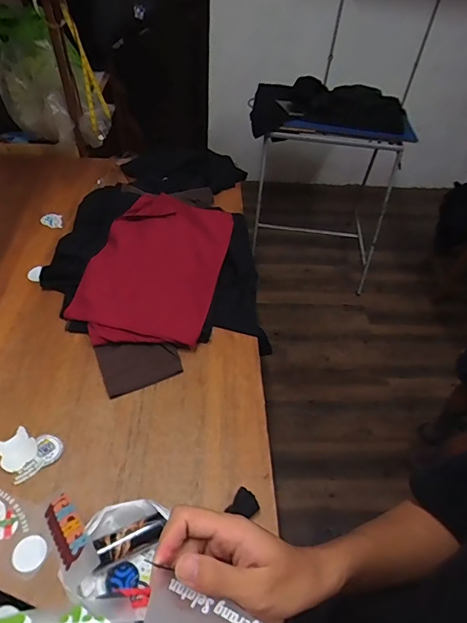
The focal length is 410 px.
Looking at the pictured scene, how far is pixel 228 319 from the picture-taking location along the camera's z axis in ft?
3.584

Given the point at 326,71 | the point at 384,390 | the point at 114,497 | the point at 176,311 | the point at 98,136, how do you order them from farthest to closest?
the point at 326,71 > the point at 384,390 > the point at 98,136 > the point at 176,311 > the point at 114,497

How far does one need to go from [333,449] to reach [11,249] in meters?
1.367

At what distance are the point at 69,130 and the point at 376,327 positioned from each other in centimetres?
166.2

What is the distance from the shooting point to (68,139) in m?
1.442

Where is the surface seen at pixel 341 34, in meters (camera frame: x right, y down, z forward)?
(0.500, -1.278, 1.912)

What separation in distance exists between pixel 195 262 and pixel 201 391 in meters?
0.377

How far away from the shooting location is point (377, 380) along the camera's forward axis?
1950 millimetres

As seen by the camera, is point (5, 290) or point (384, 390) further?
point (384, 390)

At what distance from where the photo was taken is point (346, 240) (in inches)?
92.90

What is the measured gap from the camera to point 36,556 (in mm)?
709

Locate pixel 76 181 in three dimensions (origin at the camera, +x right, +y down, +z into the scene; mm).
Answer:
(-528, -440, 1399)

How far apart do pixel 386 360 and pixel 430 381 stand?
217mm

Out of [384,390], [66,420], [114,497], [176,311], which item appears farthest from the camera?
[384,390]

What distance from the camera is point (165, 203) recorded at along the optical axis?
1.244 metres

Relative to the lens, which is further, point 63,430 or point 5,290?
point 5,290

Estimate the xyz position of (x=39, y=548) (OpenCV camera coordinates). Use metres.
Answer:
(-0.337, 0.410, 0.717)

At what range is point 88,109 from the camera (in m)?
1.406

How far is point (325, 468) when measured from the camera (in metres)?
1.640

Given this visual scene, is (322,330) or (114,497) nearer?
(114,497)

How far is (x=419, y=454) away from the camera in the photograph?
166.8cm

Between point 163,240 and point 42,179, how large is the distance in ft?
1.919

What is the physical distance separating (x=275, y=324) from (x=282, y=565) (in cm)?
180.2
